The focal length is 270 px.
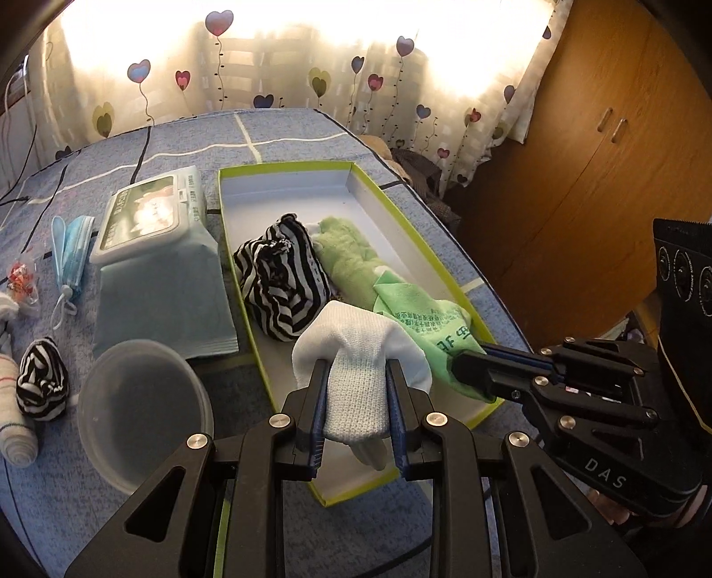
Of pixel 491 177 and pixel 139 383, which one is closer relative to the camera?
pixel 139 383

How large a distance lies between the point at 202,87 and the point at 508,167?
36.05 inches

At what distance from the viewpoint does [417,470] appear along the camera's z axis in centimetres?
6.6

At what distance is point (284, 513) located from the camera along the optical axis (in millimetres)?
114

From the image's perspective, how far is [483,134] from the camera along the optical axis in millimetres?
673

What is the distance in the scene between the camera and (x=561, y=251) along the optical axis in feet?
2.238

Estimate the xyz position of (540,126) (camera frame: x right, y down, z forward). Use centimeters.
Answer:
(59.6, -55.2, 59.0)

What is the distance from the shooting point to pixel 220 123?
1.161 ft

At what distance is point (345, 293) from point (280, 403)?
8.2 centimetres

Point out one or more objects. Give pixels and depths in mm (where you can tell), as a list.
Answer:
- blue face mask (71, 249)
- printed light-green cloth (418, 320): 154 mm
- translucent plastic tub (143, 409): 82 mm
- fuzzy green cloth (352, 258): 180 mm
- wooden wardrobe (601, 178)
- rolled white sock (356, 356): 106 mm

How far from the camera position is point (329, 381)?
10.2cm

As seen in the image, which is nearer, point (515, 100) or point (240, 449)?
point (240, 449)

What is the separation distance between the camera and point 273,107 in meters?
0.477

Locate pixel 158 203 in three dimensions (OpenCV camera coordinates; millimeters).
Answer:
(-120, -58, 129)

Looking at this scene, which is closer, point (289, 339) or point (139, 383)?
point (139, 383)

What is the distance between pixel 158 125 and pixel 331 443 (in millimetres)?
548

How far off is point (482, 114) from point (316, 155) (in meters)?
0.644

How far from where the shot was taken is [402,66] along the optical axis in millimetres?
532
